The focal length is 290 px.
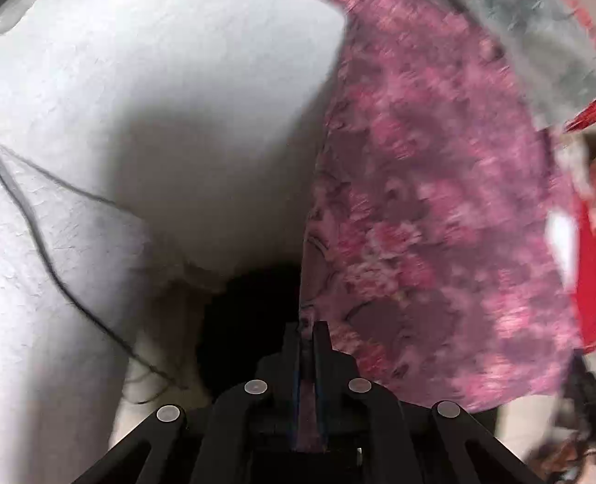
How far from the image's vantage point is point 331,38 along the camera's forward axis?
23.5cm

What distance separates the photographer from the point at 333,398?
73 millimetres

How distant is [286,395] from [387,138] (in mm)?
181

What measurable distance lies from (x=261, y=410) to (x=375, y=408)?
0.03 meters

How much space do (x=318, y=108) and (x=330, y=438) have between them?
233 mm

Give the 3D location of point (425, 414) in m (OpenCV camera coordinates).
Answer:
(0.036, 0.049, 0.065)

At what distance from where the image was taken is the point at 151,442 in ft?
0.17

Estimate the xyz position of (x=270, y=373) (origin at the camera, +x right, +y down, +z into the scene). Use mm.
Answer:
(-9, 42, 85)

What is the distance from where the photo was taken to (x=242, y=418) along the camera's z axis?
2.41 inches

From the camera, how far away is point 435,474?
0.05 meters

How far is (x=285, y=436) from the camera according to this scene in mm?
63

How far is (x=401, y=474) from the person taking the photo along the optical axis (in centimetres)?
4.1

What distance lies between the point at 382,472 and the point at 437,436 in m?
0.02

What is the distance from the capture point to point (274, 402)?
7.2cm

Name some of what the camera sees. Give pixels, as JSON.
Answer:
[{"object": "white textured bedcover", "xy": [125, 94]}]
